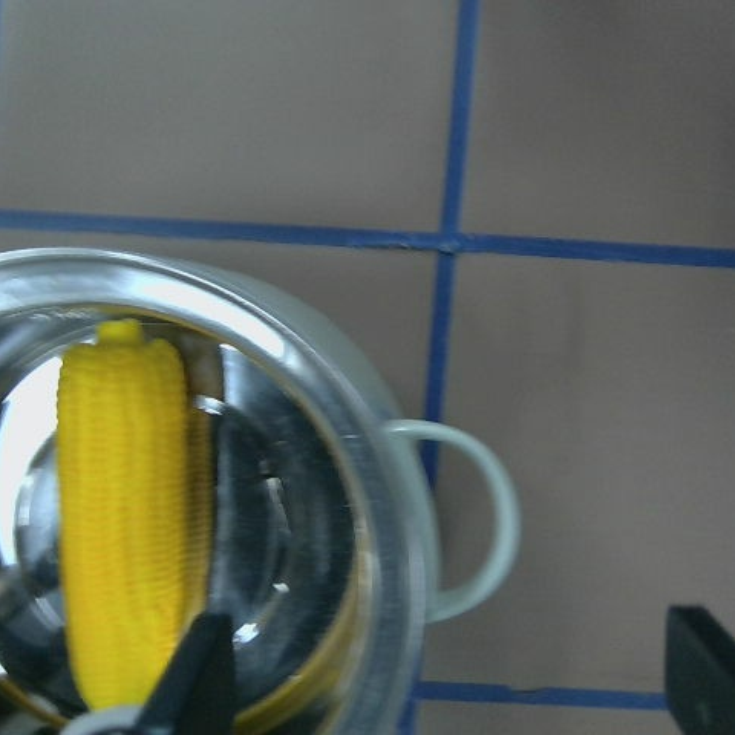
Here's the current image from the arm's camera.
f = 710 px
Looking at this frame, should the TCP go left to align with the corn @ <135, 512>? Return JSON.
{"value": true}
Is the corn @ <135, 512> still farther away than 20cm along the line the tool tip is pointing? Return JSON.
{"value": false}
